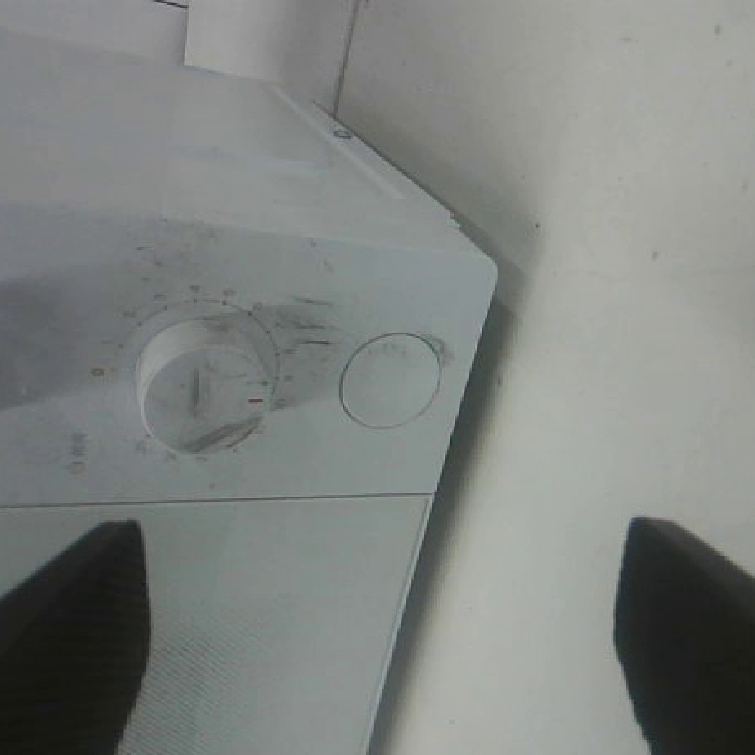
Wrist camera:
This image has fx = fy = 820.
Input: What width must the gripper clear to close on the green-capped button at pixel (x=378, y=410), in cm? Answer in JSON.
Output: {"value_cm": null}
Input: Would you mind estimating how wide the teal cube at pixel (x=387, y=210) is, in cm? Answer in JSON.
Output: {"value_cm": null}
